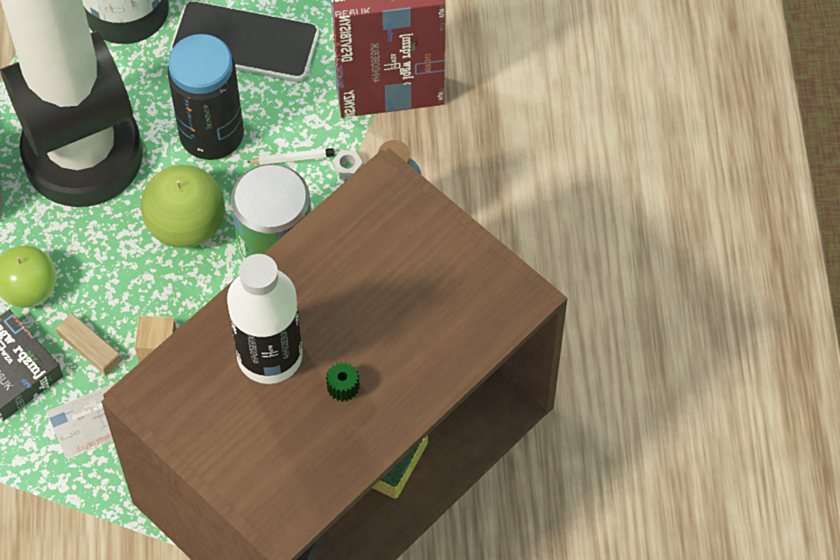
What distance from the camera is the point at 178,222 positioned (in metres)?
2.145

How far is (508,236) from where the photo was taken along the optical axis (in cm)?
220.9

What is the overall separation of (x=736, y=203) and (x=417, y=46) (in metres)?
0.352

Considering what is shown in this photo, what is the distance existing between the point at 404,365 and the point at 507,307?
10.3cm

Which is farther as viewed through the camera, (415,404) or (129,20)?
(129,20)

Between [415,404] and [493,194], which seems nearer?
[415,404]

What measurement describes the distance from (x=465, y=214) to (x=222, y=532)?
0.346 meters

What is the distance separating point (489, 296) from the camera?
6.305 ft

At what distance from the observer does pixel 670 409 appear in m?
2.124

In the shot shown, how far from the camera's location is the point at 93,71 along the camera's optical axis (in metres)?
2.093

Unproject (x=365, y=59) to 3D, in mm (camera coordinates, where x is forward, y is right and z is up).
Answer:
(2182, -53, 213)

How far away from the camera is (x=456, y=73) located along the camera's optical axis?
2296 mm

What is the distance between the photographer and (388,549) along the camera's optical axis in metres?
2.048

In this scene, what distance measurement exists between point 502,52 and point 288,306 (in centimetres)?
60.4

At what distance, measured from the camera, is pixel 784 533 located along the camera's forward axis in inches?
81.36

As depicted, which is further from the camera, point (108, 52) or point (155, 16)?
point (155, 16)

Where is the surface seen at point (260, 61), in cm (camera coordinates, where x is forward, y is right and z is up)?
(229.2, -16.2, 22.2)

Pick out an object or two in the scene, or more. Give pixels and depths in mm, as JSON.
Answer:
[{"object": "block", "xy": [88, 344], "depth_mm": 2135}, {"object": "bottle", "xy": [265, 321], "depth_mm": 1787}]
